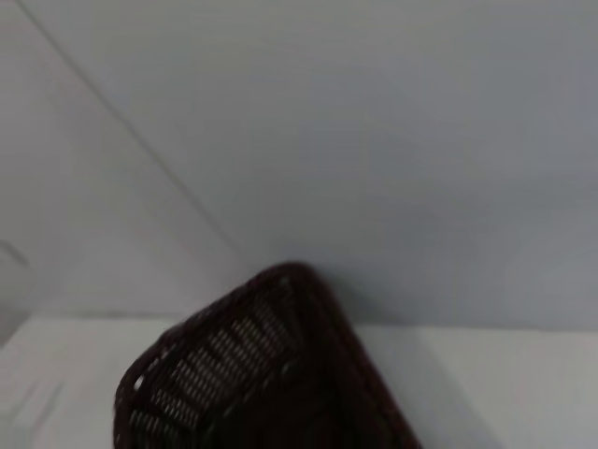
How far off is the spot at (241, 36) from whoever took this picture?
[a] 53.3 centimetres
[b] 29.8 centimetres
[b]
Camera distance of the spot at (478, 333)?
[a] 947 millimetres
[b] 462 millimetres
[b]
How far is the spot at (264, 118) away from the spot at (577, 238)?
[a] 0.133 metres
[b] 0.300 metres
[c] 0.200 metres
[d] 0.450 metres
[c]
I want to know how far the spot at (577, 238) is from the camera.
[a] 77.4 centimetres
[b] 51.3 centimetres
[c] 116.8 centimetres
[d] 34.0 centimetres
[d]
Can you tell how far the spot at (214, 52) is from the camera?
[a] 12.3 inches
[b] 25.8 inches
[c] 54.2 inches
[a]
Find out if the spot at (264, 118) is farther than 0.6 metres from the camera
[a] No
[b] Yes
[a]
